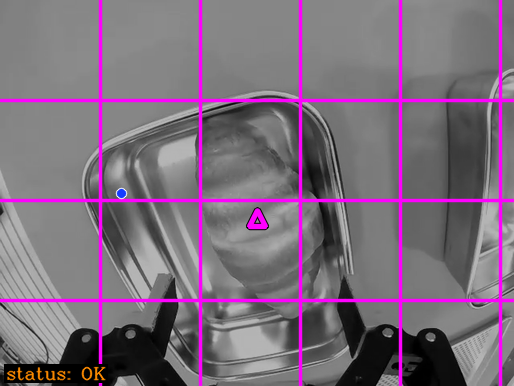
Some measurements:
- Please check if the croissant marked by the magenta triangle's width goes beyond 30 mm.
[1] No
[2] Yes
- [2]
